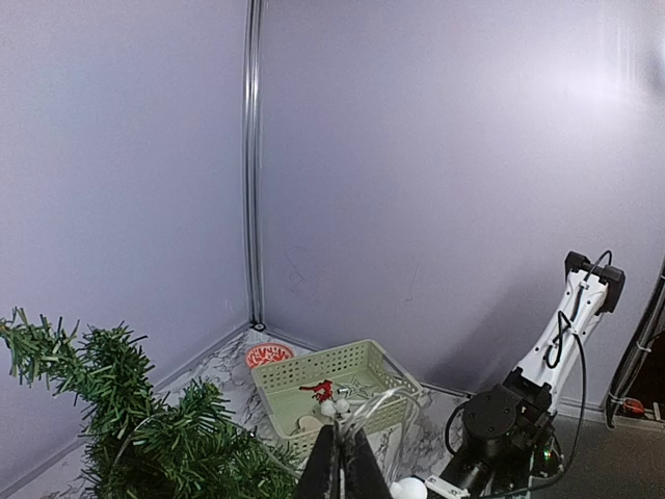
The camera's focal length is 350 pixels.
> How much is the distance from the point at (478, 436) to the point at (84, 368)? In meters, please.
Best guess: 0.344 metres.
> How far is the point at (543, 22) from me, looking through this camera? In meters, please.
0.490 metres or so.
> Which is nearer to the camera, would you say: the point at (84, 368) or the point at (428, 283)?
The point at (84, 368) is closer.
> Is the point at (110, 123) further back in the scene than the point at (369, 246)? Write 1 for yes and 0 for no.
0
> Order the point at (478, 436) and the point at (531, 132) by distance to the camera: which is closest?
Should be the point at (478, 436).
